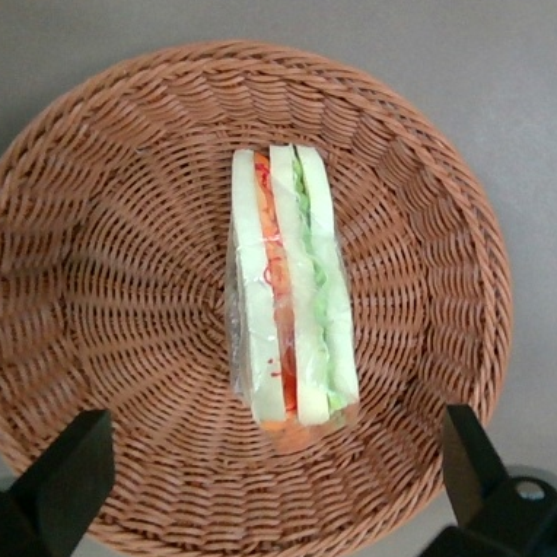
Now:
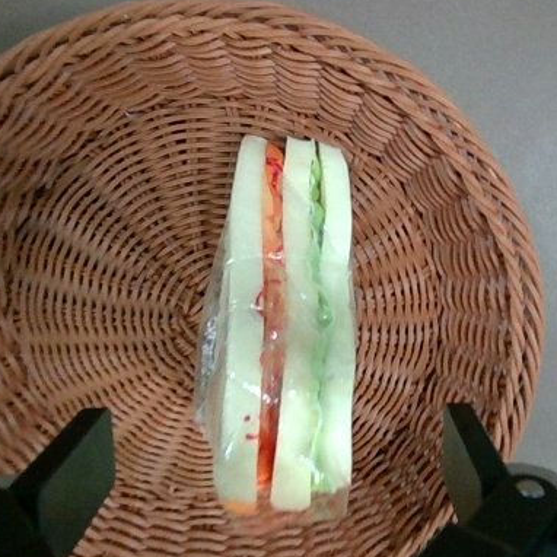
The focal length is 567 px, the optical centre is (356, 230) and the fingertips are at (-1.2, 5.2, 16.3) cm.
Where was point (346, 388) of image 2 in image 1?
[345, 329]
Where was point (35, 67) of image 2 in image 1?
[61, 125]
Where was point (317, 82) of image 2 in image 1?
[285, 96]
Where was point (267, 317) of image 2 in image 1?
[274, 285]
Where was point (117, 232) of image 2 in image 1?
[145, 249]
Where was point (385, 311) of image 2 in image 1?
[378, 278]
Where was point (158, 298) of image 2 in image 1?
[187, 299]
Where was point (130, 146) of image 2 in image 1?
[144, 177]
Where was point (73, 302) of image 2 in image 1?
[118, 315]
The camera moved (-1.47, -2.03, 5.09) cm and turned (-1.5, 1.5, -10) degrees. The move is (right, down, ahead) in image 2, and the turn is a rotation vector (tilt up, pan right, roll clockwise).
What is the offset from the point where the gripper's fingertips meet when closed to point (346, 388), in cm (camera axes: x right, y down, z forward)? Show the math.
Same point in image 1: (345, 329)
Lens distortion: small
With the camera's turn undone = (345, 329) rotated by (1.5, -1.5, 10) degrees = (315, 309)
Shift in y = 309 − 388 = -79 px
Pixels from centre = 309 − 230 = 79 px
Depth = (focal length × move down − pixels from centre × move ahead) / shift = (567 × (-2.03) − 79 × 5.09) / (-79) = (-1151.01 − 402.11) / (-79) = -1553.12 / (-79) = 19.7 cm
Right of the camera = (x − centre x) × depth / focal length = (346 − 356) × 19.7 / 567 = -0.3 cm
Down from the camera = (y − centre y) × depth / focal length = (388 − 230) × 19.7 / 567 = 5.5 cm
From the fingertips = (right, down, depth) − fingertips = (-0.3, 5.5, 19.7) − (-1.2, 5.2, 16.3) = (0.9, 0.3, 3.4) cm
Between the fingers? no
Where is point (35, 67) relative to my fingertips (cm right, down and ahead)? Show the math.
Same point in image 1: (61, 125)
Lens distortion: small
With the camera's turn undone = (61, 125) rotated by (1.5, -1.5, 10) degrees = (65, 56)
Shift in x = 65 − 35 = 30 px
Pixels from centre = 65 − 356 = -291 px
Depth = (focal length × move right − pixels from centre × move ahead) / shift = (567 × (-1.47) − (-291) × 5.09) / 30 = (-833.49 − (-1481.19)) / 30 = 647.7 / 30 = 21.6 cm
Right of the camera = (x − centre x) × depth / focal length = (35 − 356) × 21.6 / 567 = -12.2 cm
Down from the camera = (y − centre y) × depth / focal length = (67 − 230) × 21.6 / 567 = -6.2 cm
From the fingertips = (right, down, depth) − fingertips = (-12.2, -6.2, 21.6) − (-1.2, 5.2, 16.3) = (-11.0, -11.4, 5.3) cm
Between the fingers? no
